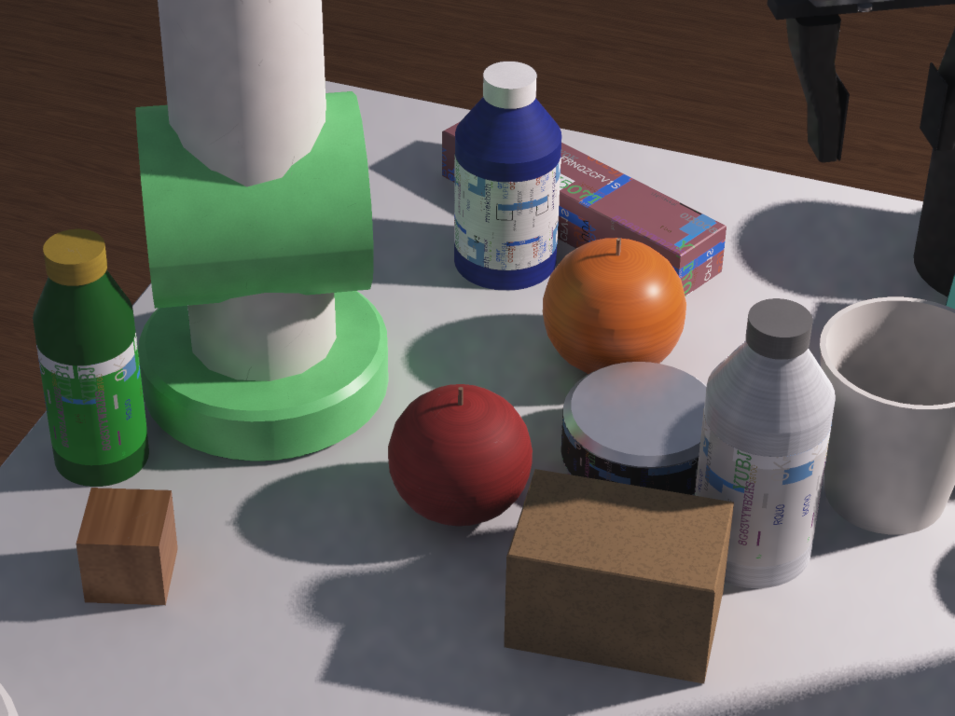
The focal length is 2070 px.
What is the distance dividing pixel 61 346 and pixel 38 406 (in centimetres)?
128.2

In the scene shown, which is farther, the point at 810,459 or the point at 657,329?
the point at 657,329

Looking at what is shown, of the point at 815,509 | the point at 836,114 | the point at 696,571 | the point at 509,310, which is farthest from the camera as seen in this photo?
the point at 509,310

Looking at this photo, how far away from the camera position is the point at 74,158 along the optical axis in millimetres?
2667

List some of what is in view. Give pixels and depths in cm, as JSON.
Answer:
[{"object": "box", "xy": [616, 575], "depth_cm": 95.0}, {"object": "cup", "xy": [882, 438], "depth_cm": 101.3}]

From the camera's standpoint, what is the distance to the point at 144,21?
9.658 feet

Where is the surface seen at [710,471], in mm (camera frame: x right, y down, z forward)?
(113, 55, 1004)

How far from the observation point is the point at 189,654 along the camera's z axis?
0.991m

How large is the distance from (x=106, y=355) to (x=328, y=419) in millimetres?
127

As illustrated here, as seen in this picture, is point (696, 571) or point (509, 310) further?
point (509, 310)

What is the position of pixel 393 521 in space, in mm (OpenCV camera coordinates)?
(-43, 84, 1066)

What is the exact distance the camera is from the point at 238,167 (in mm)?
1016

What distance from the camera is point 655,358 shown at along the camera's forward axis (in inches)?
44.53

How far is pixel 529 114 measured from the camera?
45.99 inches

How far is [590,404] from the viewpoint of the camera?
1.087 meters

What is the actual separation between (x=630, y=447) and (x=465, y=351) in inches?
5.99

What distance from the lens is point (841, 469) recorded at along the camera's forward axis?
3.441ft

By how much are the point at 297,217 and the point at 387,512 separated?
0.531 feet
